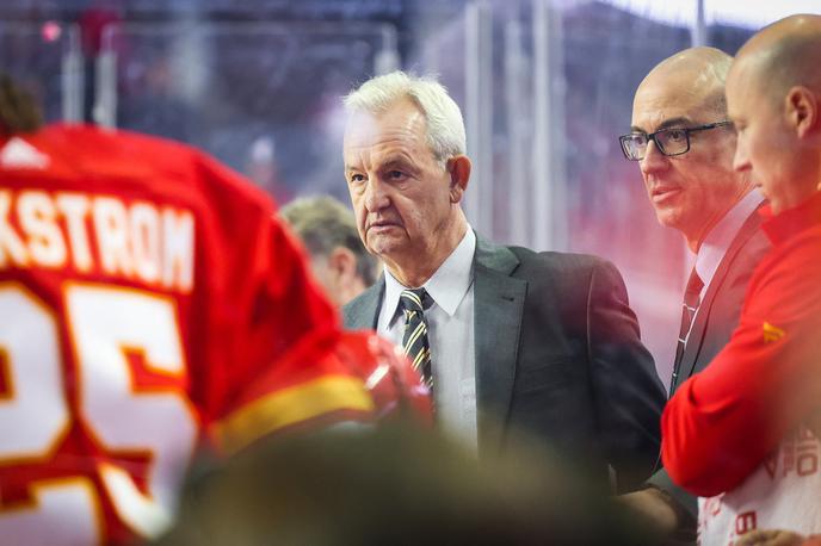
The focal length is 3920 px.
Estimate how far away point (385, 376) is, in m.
4.820
